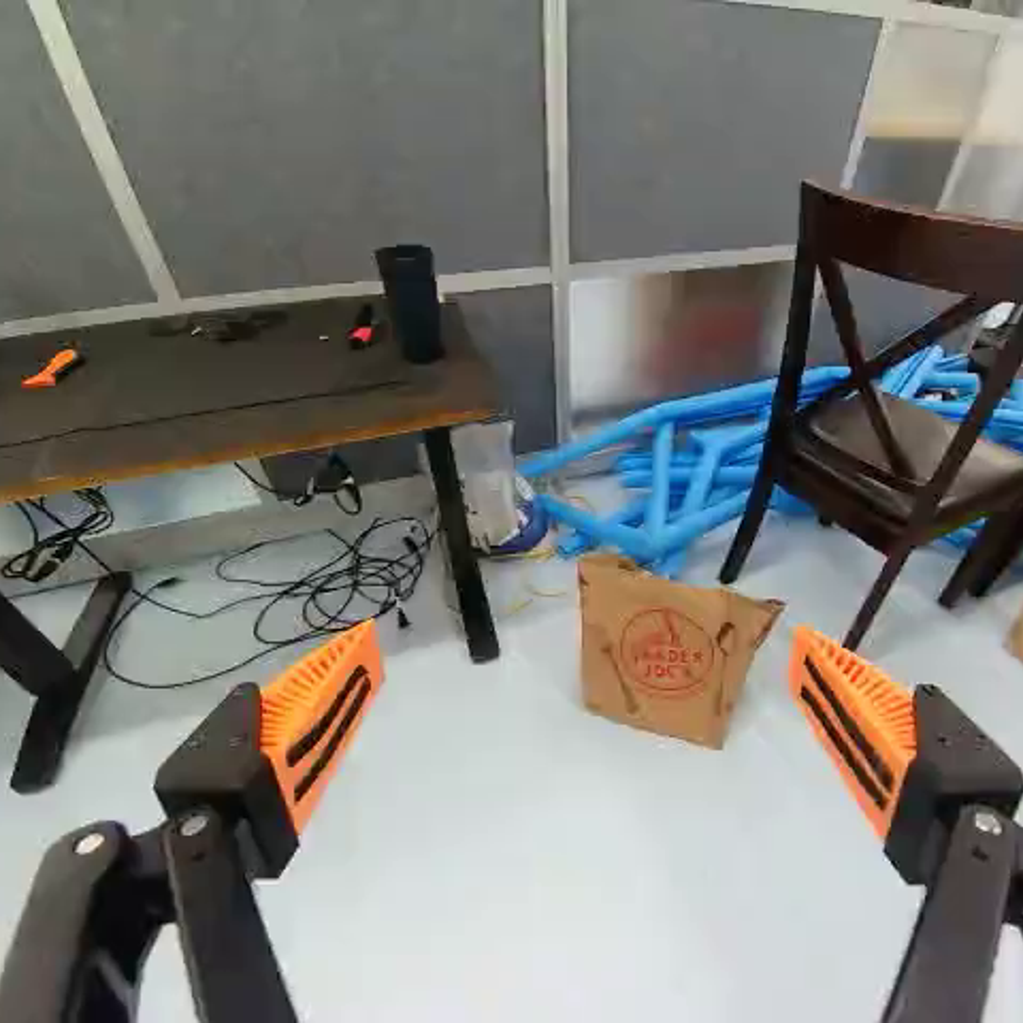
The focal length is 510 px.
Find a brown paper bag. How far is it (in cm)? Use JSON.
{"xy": [663, 668], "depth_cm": 99.6}
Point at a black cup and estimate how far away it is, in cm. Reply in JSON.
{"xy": [412, 305], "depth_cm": 80.5}
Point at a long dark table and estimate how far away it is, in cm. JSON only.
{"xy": [165, 408], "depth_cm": 74.3}
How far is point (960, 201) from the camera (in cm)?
156.1
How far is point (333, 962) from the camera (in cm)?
75.5
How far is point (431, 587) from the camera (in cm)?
132.8
